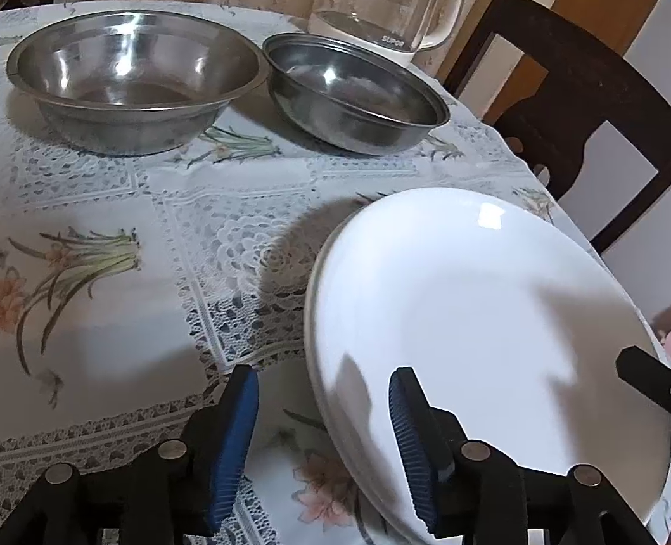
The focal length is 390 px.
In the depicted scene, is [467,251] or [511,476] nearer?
[511,476]

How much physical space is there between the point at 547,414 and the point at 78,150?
29.7 cm

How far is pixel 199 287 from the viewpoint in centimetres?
16.0

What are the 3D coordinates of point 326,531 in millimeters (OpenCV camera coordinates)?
(-2, 91, 116)

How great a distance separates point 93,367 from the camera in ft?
0.396

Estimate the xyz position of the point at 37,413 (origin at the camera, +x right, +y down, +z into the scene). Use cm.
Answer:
(-10.4, 5.0, 10.1)

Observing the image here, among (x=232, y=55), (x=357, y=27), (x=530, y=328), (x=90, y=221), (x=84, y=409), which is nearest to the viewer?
(x=84, y=409)

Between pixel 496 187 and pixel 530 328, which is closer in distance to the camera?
pixel 530 328

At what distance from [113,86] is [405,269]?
223 mm

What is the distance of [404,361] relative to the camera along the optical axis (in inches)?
6.33

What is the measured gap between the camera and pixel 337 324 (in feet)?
0.456

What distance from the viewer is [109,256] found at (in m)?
0.152

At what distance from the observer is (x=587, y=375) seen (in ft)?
0.619

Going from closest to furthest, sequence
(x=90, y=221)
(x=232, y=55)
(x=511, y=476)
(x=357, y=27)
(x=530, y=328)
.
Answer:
(x=511, y=476)
(x=90, y=221)
(x=530, y=328)
(x=232, y=55)
(x=357, y=27)

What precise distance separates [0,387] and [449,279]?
0.212 m

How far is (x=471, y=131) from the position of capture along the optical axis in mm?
413

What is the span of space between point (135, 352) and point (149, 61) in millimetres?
205

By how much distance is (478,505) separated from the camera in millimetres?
62

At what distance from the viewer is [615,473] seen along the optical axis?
140 mm

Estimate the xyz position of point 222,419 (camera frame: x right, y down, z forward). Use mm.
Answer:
(-28, 36, 88)

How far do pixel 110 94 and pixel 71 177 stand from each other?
81 millimetres

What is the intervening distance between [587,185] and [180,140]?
6.887ft

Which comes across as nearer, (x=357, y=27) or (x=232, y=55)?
(x=232, y=55)
